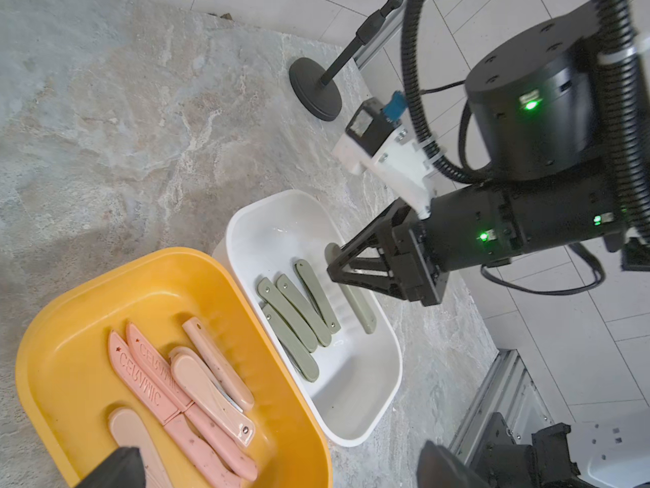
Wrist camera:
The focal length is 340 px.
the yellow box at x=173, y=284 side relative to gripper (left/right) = left
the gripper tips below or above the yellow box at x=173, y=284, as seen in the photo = below
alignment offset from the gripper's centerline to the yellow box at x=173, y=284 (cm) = left: 10.3 and down: 7.1
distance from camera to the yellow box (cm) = 31.1
